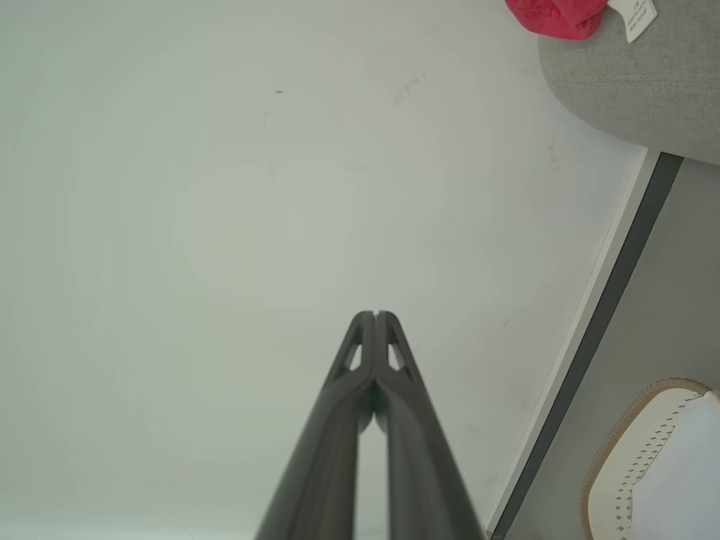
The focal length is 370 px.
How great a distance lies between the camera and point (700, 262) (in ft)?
1.58

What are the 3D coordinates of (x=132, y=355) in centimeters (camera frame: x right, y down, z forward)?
(-40.6, 15.2, 65.7)

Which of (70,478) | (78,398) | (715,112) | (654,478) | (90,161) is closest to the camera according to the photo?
(715,112)

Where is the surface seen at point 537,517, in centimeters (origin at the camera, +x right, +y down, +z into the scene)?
(42.3, 59.3, 79.7)

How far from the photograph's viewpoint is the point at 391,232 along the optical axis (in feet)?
1.88

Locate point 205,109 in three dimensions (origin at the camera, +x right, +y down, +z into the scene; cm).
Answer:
(-20.0, -20.8, 49.8)

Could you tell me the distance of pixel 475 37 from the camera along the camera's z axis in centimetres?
46.7

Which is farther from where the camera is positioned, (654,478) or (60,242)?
(60,242)

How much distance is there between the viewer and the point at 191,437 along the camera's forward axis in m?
0.75

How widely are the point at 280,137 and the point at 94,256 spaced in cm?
34.4

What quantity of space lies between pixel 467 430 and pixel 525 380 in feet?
0.56

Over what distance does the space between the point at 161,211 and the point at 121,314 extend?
206 millimetres

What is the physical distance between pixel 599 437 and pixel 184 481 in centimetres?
88.7

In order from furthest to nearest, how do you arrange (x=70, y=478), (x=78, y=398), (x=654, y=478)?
(x=70, y=478)
(x=78, y=398)
(x=654, y=478)

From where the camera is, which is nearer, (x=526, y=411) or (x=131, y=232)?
(x=131, y=232)

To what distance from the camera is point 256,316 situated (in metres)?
0.63

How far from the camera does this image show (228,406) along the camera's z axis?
716 millimetres

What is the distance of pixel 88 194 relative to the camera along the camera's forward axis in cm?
53.7

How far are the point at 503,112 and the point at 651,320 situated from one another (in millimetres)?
410

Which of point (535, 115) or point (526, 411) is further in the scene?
point (526, 411)

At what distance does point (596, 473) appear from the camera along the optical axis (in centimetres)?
45.5

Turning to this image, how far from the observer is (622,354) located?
610 millimetres

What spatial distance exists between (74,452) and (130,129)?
0.70m
